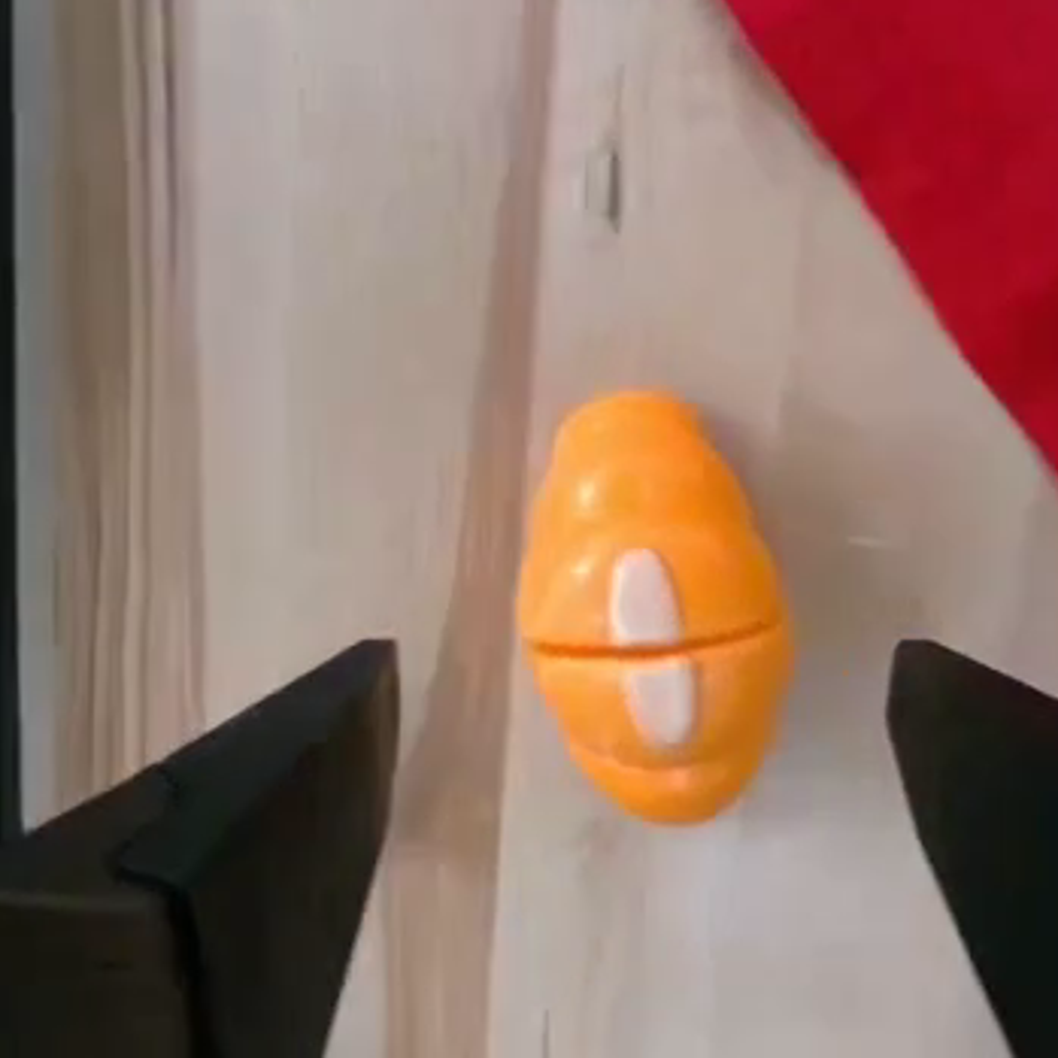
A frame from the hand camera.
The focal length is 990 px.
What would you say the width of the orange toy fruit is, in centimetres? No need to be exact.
I'd put it at 4 cm.
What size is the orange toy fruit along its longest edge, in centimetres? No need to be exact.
close to 6 cm
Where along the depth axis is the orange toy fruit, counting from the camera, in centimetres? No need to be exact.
That's 14 cm.
